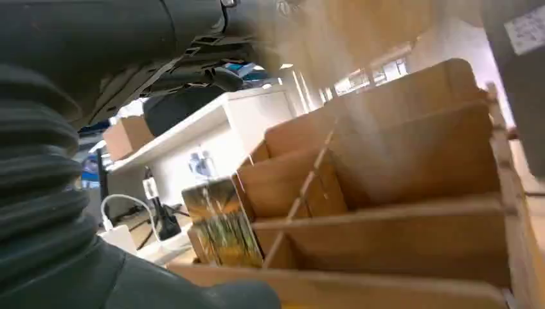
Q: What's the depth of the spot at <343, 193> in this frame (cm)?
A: 21.4 cm, roughly.
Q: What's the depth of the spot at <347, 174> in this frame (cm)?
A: 20.7 cm, roughly.
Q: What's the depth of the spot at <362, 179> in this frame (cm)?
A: 20.2 cm, roughly.
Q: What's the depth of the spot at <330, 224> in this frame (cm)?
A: 13.8 cm, roughly.
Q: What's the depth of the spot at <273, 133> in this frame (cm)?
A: 29.4 cm, roughly.
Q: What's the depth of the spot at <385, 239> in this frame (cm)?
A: 12.4 cm, roughly.
